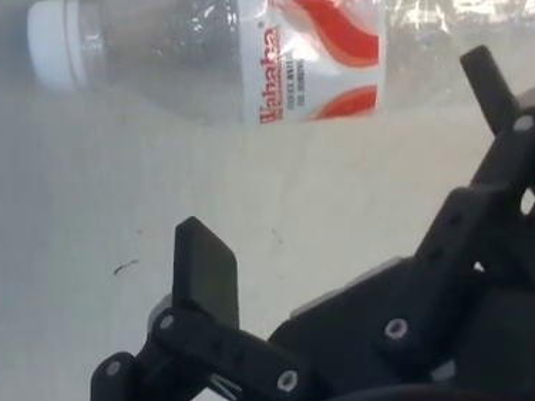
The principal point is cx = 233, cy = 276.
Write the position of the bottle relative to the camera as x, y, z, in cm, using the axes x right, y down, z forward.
(0.9, -8.4, 28.3)
